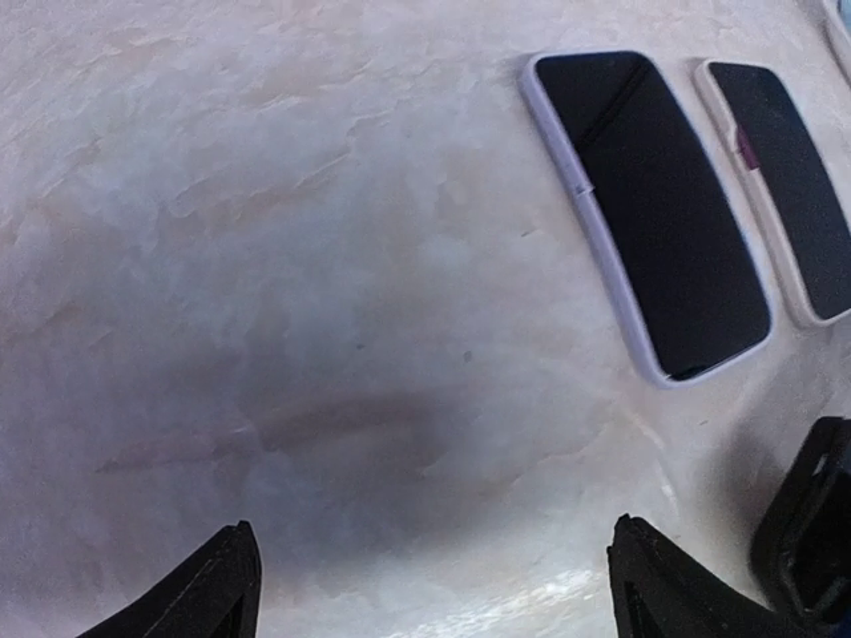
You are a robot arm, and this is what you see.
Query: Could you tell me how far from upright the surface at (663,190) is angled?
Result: approx. 89 degrees
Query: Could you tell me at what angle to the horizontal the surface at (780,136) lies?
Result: approx. 1 degree
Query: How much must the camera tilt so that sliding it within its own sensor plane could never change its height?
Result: approx. 12 degrees
